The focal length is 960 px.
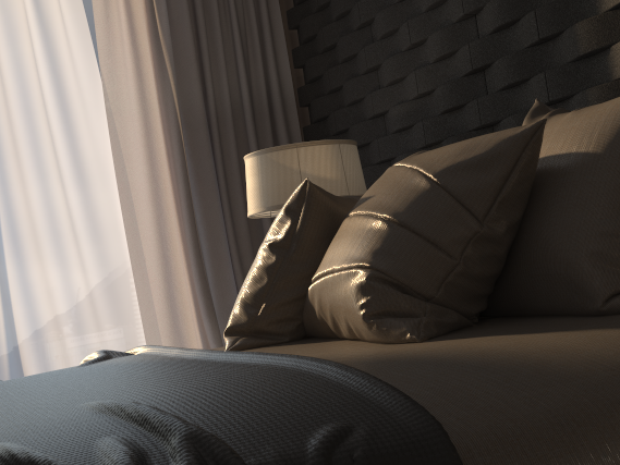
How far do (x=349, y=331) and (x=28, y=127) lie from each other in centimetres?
268

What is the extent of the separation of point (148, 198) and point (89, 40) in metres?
0.77

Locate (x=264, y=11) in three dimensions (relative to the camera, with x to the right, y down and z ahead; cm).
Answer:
(-23, -113, 488)

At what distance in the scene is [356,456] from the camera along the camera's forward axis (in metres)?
1.09

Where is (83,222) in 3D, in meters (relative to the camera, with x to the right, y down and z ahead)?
(-1.02, -0.05, 4.38)

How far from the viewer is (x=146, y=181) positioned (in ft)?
14.7

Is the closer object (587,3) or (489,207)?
(489,207)

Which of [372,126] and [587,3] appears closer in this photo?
[587,3]

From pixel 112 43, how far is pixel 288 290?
2540 mm

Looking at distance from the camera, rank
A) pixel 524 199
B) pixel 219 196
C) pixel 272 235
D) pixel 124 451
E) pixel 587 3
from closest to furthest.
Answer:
pixel 124 451 < pixel 524 199 < pixel 272 235 < pixel 587 3 < pixel 219 196

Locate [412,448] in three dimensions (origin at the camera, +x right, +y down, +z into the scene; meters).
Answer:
(0.12, 0.25, 1.12)

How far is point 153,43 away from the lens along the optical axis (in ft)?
14.9

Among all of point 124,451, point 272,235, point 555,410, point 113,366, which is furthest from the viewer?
point 272,235

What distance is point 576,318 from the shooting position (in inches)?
70.0

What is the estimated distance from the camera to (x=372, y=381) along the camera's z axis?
50.1 inches

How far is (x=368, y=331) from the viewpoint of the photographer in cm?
186

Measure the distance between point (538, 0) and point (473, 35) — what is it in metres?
0.40

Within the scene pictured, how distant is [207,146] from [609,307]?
3102 millimetres

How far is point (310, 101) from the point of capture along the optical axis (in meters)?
4.73

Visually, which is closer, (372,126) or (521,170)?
(521,170)

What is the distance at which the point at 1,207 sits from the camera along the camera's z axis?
4.20 meters

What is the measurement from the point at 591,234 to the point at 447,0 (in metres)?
1.90

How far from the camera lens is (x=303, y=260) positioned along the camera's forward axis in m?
2.27
